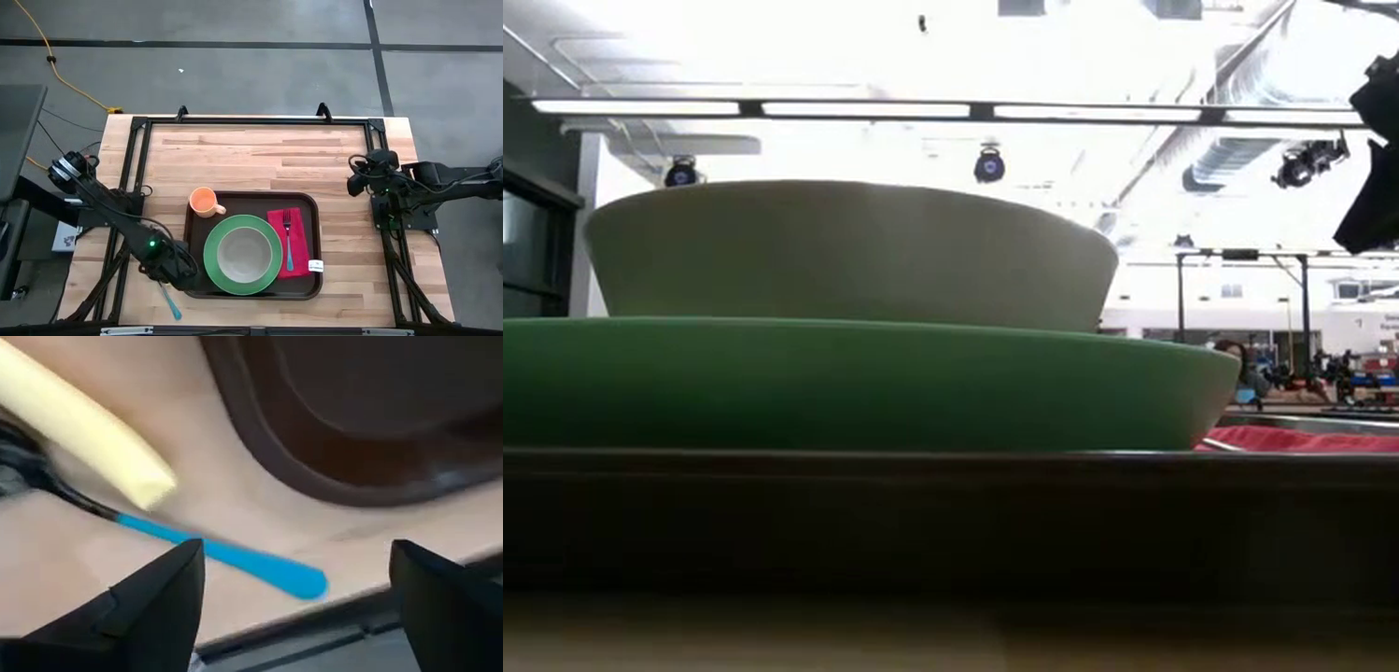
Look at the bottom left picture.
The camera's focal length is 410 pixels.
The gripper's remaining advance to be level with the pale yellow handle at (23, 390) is 3 cm.
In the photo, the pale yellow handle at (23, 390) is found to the left of the gripper.
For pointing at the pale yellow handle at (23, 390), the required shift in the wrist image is up.
